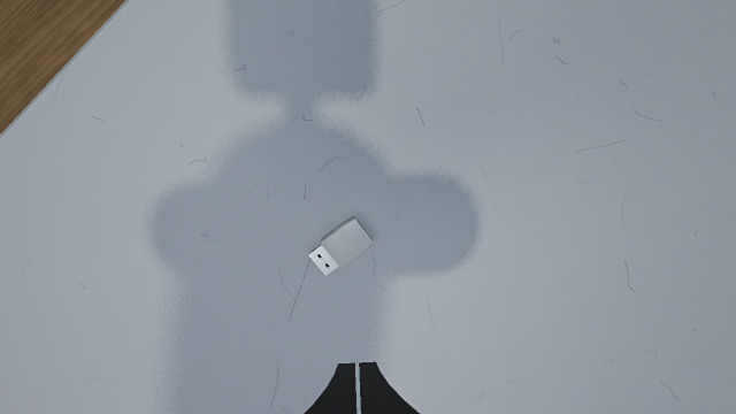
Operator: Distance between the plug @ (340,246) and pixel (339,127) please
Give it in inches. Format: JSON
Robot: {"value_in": 2.3}
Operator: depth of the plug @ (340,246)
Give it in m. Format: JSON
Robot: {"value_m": 0.242}
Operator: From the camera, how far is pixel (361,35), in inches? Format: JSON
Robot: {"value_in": 9.0}
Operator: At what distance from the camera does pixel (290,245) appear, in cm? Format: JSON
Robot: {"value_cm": 24.8}
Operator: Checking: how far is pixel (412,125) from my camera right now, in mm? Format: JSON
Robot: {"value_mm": 239}
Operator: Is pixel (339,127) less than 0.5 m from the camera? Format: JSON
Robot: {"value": true}
